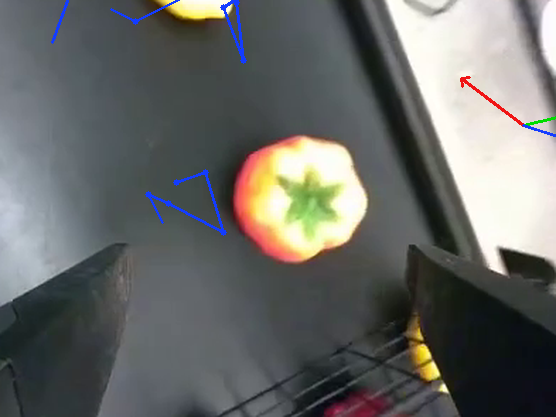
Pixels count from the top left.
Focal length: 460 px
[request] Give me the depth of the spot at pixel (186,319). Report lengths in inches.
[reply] 12.5 in, roughly.
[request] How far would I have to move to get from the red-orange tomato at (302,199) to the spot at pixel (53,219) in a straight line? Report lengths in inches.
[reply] Around 6.2 in.
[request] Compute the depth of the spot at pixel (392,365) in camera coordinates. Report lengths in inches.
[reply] I'd estimate 14.7 in.
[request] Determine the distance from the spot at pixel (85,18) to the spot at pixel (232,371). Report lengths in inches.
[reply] 10.2 in
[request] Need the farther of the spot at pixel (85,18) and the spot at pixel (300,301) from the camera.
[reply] That's the spot at pixel (300,301).
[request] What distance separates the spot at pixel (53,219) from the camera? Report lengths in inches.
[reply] I'd say 11.2 in.
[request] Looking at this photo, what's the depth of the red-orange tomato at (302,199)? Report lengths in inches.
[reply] I'd estimate 10.9 in.
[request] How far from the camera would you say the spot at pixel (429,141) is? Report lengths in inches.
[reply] Its depth is about 14.0 in.
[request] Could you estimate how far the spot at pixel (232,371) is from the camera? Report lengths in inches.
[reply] Around 13.0 in.
